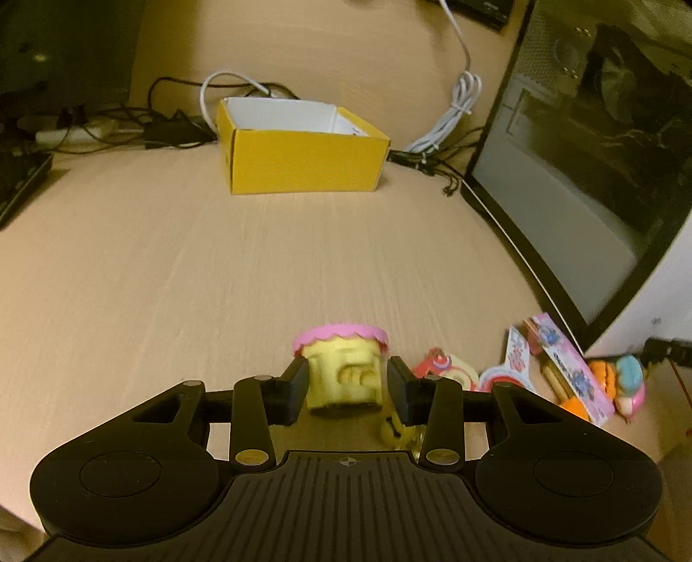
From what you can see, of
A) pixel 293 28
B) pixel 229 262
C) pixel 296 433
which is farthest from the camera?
pixel 293 28

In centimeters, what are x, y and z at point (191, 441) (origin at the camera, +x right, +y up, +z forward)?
(-3.4, -3.4, 6.4)

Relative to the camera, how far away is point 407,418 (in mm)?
102

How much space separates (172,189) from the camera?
0.35 metres

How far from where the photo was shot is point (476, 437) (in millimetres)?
198

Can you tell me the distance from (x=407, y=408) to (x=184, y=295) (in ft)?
0.67

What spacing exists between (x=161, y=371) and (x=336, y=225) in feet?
0.78

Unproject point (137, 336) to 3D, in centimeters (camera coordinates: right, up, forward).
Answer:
(-14.7, -3.2, 20.2)

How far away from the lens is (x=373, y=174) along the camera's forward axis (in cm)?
41.4

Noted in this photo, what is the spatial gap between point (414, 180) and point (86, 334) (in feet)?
1.63

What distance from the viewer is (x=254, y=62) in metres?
0.43

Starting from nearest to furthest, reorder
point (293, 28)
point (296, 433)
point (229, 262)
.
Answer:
point (296, 433) < point (229, 262) < point (293, 28)

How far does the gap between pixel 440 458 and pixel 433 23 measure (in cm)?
58.7

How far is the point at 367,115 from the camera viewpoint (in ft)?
1.67

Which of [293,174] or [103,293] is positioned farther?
[293,174]

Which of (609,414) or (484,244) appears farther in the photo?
(484,244)

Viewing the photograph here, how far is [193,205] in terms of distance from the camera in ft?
1.09

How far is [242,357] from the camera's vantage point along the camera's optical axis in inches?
8.40

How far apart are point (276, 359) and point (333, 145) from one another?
0.26 meters

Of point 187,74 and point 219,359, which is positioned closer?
point 219,359

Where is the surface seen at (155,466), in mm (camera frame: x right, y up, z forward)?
(-38, -36, 52)

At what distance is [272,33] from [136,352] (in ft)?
1.66

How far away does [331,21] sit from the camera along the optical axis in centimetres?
39.2
